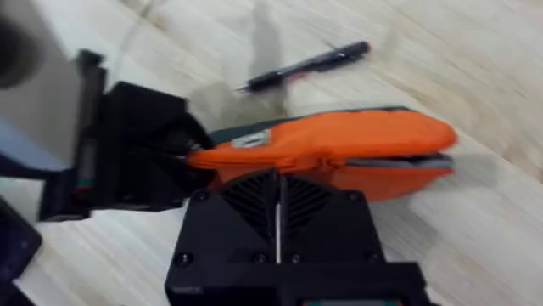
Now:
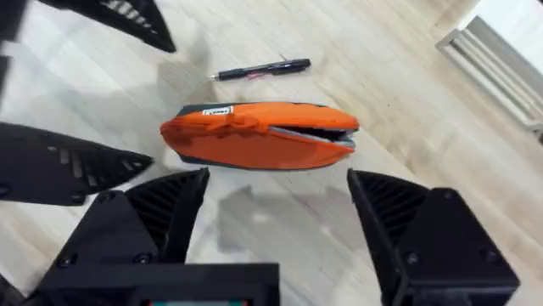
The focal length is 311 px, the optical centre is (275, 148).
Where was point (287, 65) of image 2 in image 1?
[336, 55]
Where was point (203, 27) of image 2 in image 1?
[222, 25]
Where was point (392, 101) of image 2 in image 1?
[505, 82]
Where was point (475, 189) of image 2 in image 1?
out of view
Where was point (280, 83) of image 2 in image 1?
[329, 82]
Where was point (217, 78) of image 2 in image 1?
[247, 88]
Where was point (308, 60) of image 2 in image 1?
[365, 43]
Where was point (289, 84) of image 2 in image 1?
[343, 81]
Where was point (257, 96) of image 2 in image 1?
[300, 104]
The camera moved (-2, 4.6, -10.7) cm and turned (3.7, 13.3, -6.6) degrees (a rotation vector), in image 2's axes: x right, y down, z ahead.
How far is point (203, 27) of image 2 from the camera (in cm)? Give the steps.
Match in image 1: (222, 25)
Lens distortion: small
Corrected for the turn = (222, 25) rotated by (-3.7, -13.3, 6.6) degrees = (160, 31)
Disparity in x = 160 - 203 = -43 px
Pixels from centre = 160 - 275 = -115 px
Depth = (focal length * move right - pixels from centre * move ahead) / disparity = (311 * (-2) - (-115) * (-10.7)) / (-43) = (-622 - 1230.5) / (-43) = -1852.5 / (-43) = 43.1 cm
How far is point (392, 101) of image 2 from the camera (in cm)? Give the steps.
Match in image 1: (505, 82)
Lens distortion: small
Corrected for the turn = (505, 82) rotated by (-3.7, -13.3, 6.6) degrees = (411, 129)
Disparity in y = 129 - 101 = 28 px
Pixels from centre = 129 - 148 = -19 px
Depth = (focal length * move down - pixels from centre * move ahead) / disparity = (311 * 4.6 - (-19) * (-10.7)) / 28 = (1430.6 - 203.3) / 28 = 1227.3 / 28 = 43.8 cm
